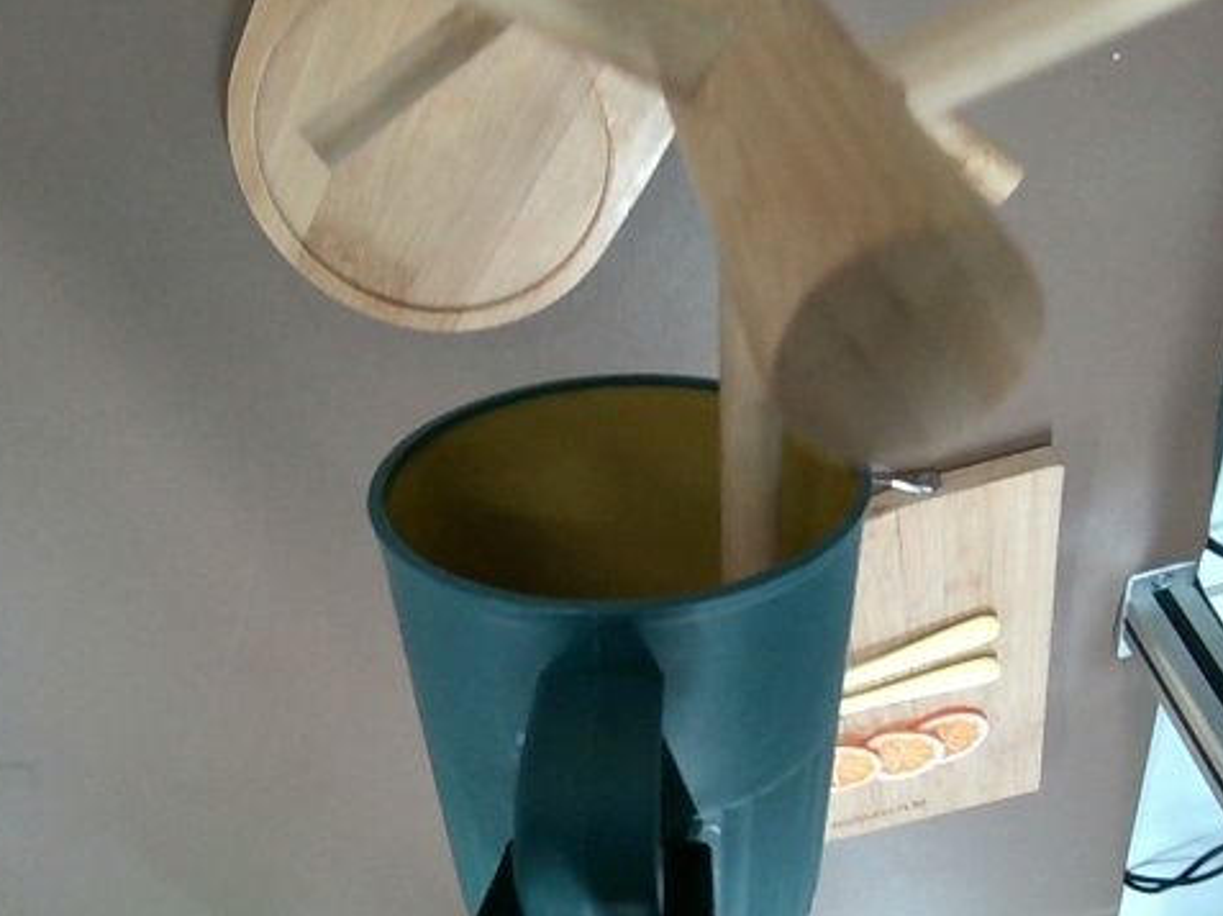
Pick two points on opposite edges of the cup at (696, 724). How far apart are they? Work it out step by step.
Real span ≈ 6.7 cm
Endpoints: (436, 787), (840, 690)
Span in pixels = sqrt((840 - 436)^2 + (787 - 690)^2) = 415 px
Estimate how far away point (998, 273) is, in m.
0.080
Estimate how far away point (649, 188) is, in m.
0.374
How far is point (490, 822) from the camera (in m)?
0.154
